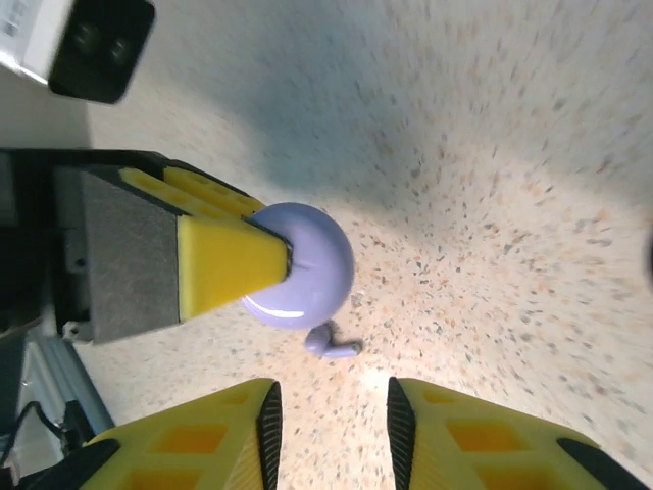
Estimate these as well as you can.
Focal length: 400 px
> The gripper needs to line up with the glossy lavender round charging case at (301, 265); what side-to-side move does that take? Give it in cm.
1.1 cm left
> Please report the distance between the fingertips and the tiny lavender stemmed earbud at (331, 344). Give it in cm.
approximately 12.9 cm
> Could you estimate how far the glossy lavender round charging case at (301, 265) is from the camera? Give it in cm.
approximately 14.3 cm
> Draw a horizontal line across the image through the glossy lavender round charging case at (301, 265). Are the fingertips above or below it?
below
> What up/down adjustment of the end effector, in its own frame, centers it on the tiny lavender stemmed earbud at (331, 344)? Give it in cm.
7.3 cm down
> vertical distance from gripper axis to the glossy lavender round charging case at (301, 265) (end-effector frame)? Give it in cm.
0.4 cm up
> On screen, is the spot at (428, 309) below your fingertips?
no
